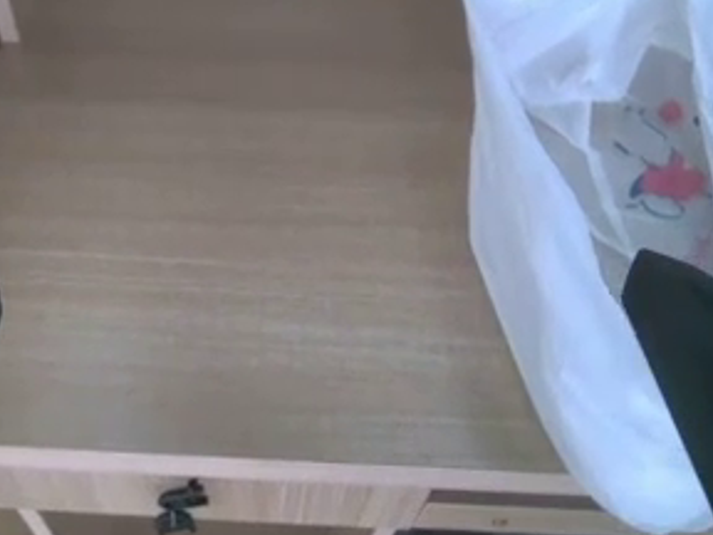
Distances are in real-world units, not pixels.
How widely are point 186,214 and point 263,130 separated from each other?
0.089 m

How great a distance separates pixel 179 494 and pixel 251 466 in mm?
56

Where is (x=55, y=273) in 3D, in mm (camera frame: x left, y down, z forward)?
(176, 4, 457)

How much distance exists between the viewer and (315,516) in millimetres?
526

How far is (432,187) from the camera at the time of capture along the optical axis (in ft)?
1.765

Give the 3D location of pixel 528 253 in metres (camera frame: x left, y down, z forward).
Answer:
(-0.079, -0.005, 0.410)

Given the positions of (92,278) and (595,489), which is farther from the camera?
(92,278)

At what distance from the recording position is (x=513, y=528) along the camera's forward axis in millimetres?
549

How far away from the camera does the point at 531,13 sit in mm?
525

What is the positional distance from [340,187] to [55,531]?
361 mm

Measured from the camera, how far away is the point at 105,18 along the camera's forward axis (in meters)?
0.596

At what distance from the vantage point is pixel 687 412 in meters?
0.122

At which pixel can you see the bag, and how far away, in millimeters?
[657, 182], 559 millimeters

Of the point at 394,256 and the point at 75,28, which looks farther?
the point at 75,28

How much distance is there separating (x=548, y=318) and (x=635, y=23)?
0.253 m

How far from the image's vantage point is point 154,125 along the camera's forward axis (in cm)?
53.8

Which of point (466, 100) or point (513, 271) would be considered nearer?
point (513, 271)

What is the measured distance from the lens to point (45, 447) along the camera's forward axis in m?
0.393
